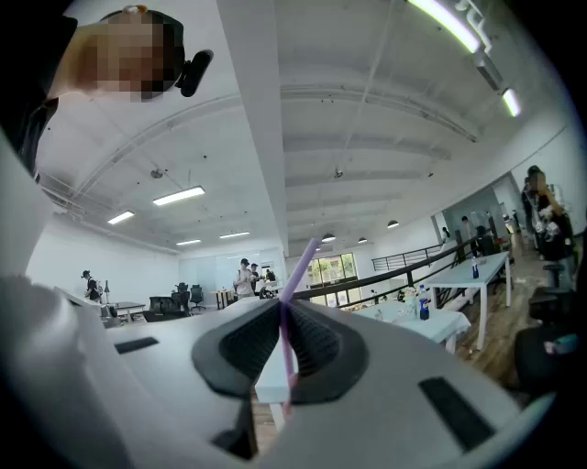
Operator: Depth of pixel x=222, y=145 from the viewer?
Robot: Maybe 214.5 centimetres.
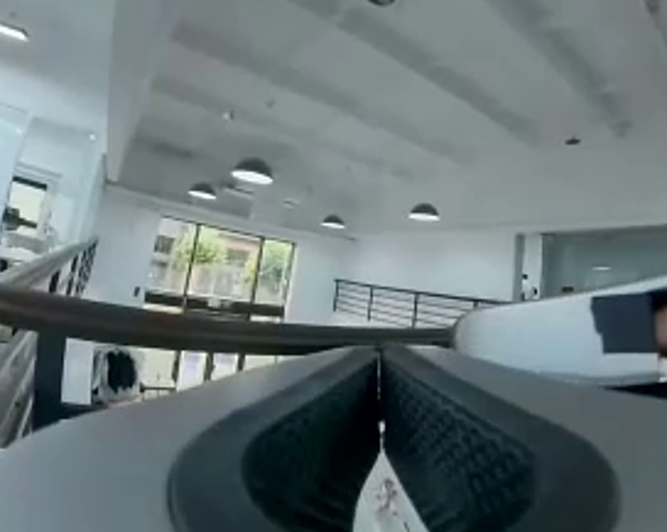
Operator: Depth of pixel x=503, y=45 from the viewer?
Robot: Maybe 298.7 centimetres.
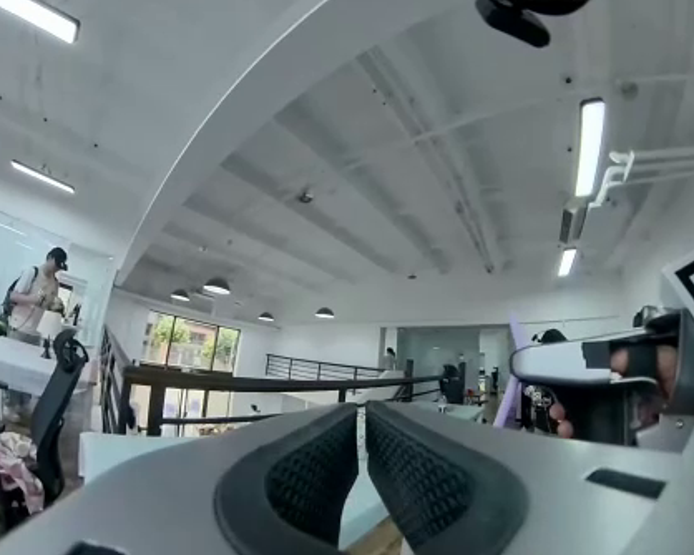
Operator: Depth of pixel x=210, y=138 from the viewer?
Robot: Maybe 108.8 centimetres.
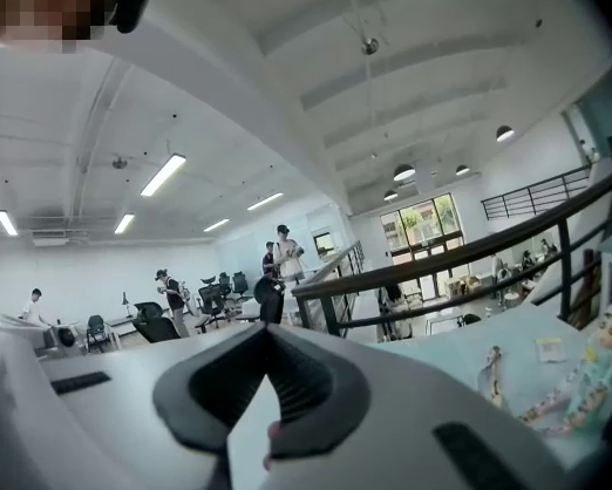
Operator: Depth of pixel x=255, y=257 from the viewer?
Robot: Maybe 563.0 centimetres.
